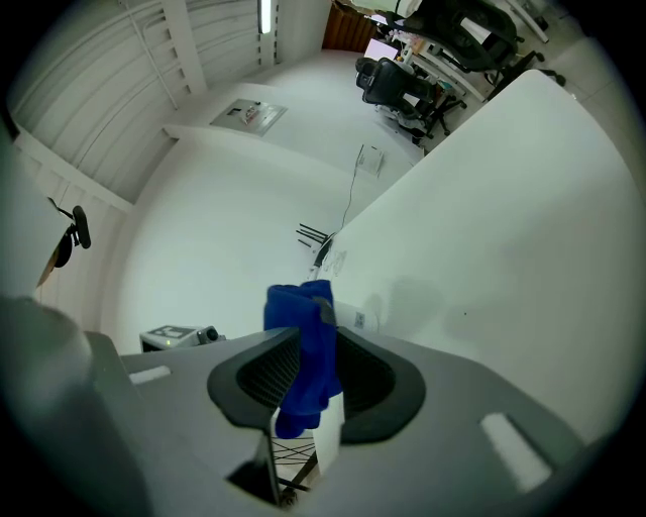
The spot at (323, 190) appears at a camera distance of 1.236 meters.
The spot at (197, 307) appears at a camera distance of 0.923 meters.
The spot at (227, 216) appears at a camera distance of 1.063 meters.
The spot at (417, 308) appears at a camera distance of 0.159 meters.
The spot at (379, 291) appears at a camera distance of 0.254 meters.
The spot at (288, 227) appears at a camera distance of 1.139 meters.
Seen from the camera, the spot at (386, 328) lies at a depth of 0.195 meters.
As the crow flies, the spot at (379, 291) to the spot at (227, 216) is 1.200 meters.
